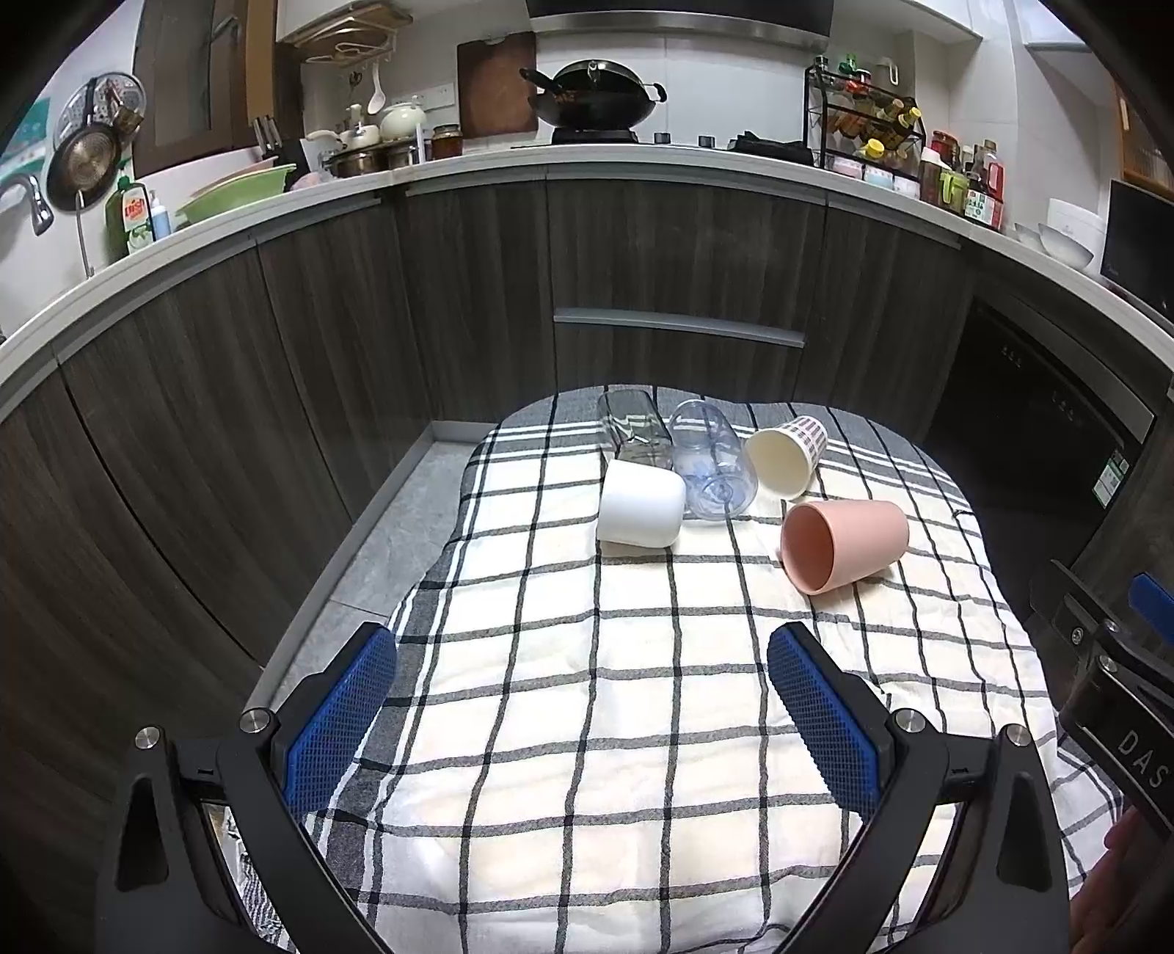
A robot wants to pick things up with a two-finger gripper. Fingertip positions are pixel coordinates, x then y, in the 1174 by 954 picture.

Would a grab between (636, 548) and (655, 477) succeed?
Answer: Yes

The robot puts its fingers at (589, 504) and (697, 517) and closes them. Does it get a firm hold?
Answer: Yes

